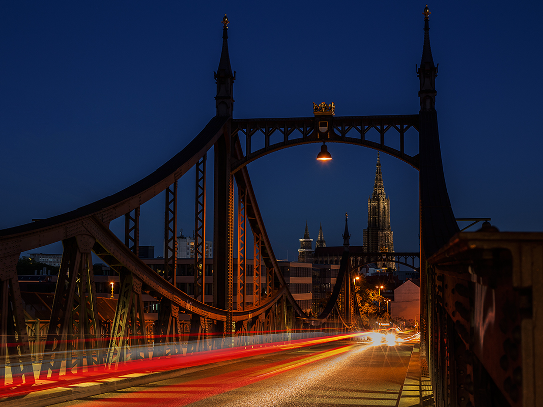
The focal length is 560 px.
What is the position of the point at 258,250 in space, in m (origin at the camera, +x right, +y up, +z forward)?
(-0.58, -2.13, 25.12)

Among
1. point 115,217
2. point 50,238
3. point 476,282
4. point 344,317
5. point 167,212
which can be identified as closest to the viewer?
point 476,282

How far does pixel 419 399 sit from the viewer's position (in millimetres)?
10784

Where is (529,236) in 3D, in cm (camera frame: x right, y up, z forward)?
(96, -12, 207)

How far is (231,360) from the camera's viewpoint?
63.3 ft

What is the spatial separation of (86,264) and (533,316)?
10.8 meters

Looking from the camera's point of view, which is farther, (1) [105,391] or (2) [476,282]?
(1) [105,391]

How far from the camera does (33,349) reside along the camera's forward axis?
41.8ft

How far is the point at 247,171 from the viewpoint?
23.7 metres

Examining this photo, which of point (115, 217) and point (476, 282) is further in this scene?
point (115, 217)

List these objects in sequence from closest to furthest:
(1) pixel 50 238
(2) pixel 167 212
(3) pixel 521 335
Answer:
(3) pixel 521 335 → (1) pixel 50 238 → (2) pixel 167 212

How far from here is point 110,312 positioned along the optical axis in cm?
2816

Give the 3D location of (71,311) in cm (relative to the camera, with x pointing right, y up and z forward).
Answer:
(-406, -218, 1122)

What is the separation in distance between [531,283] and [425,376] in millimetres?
13395

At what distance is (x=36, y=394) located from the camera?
1020 centimetres

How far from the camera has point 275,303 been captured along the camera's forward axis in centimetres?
2755

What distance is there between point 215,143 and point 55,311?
10.5 m

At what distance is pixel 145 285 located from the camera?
14.8 metres

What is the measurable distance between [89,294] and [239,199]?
1212cm

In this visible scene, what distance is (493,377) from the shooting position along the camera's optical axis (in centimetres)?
246

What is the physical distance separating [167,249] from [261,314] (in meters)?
9.80

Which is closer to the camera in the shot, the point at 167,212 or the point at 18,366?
the point at 18,366

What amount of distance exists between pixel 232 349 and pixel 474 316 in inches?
773
